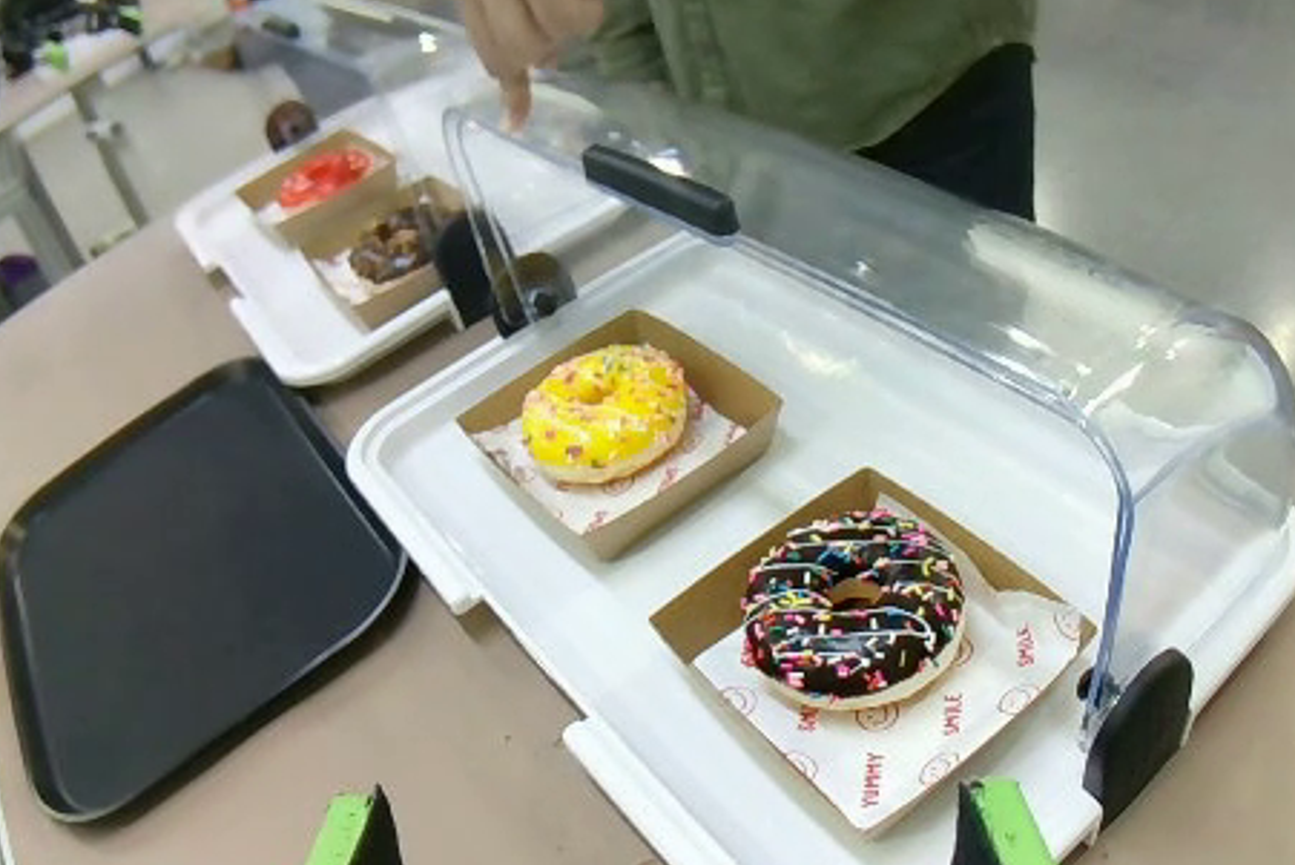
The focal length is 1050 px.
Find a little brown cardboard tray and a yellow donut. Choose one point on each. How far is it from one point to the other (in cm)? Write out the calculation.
Little brown cardboard tray: pixel (641, 501), depth ≈ 51.3 cm
Yellow donut: pixel (610, 409), depth ≈ 51.8 cm
Difference across the image ≈ 4.8 cm
Depth difference = 51.8 − 51.3 = 0.5 cm
Straight-line distance = √(difference across the image² + depth difference²) = √(4.8² + 0.5²) = 4.8 cm
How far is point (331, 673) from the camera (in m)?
0.494
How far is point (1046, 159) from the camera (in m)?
2.272
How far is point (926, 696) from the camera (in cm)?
41.0
